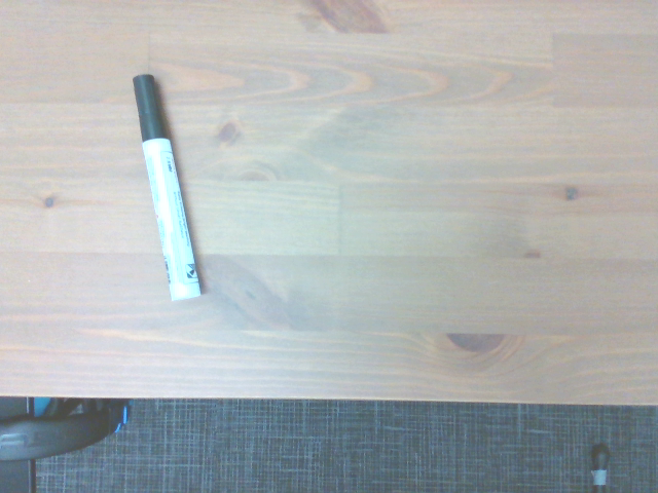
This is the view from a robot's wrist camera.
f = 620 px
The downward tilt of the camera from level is 88 degrees.
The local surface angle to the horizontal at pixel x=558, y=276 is 0 degrees.
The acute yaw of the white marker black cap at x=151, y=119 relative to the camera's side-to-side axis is 79 degrees.
